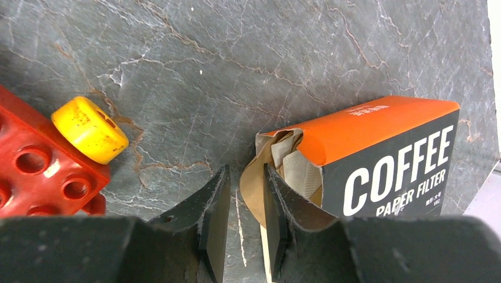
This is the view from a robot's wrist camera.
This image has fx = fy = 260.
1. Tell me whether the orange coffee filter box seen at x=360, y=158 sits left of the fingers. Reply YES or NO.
NO
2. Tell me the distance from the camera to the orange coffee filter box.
That's 0.125 meters.
